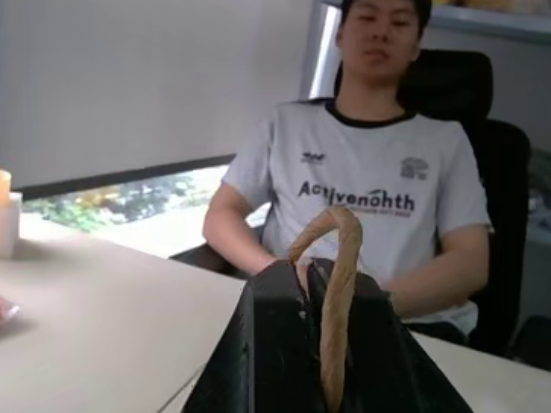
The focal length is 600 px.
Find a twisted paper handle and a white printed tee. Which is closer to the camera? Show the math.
Twisted paper handle: pixel (337, 217), depth ≈ 7.8 cm
White printed tee: pixel (404, 172), depth ≈ 106.0 cm
Depths: 7.8 < 106.0
Answer: twisted paper handle
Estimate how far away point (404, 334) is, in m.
0.073
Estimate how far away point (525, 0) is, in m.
1.326
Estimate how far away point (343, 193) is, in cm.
107.5
